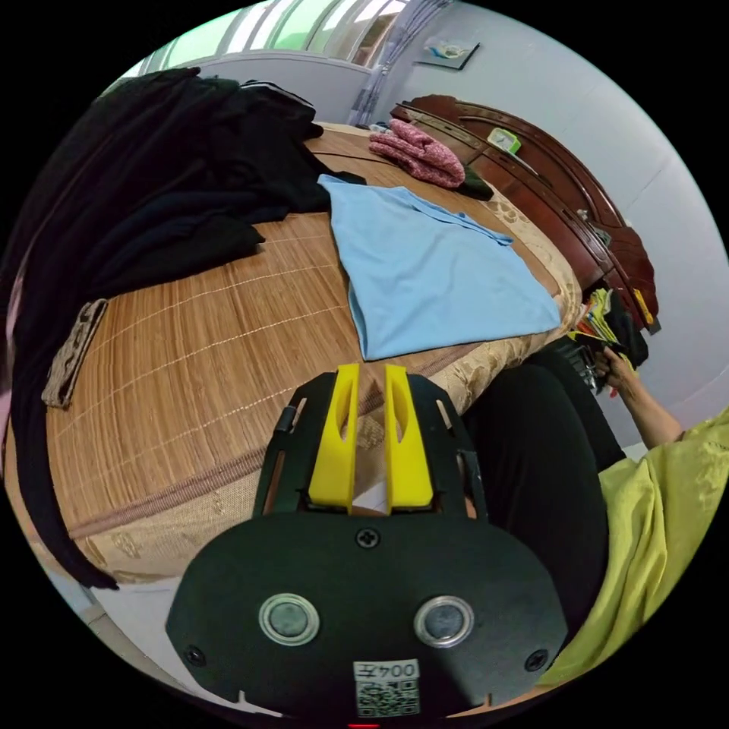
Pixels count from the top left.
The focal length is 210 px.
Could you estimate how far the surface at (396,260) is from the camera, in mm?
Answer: Around 293 mm.
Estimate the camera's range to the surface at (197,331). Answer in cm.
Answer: Around 17.2 cm.
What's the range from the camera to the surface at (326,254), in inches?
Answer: Around 10.8 in.
